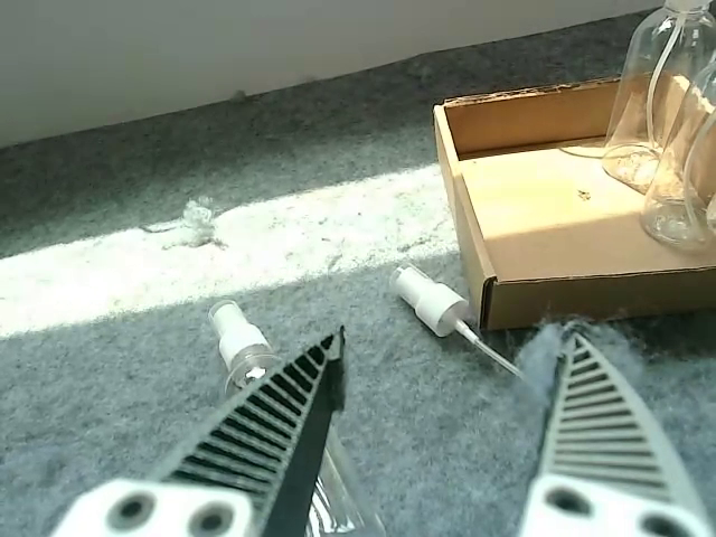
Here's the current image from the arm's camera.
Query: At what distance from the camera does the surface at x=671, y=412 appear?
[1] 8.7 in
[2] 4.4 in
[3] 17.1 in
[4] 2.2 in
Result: [1]
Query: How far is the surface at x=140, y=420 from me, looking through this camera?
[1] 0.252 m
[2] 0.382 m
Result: [1]
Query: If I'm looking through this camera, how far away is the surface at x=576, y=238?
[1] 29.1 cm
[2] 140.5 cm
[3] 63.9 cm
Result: [1]
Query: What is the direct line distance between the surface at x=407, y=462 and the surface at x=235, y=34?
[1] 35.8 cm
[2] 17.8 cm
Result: [1]
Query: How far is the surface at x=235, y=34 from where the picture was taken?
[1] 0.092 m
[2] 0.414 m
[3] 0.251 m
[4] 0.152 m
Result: [2]
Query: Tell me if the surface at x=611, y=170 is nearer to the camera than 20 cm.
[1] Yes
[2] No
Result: [2]
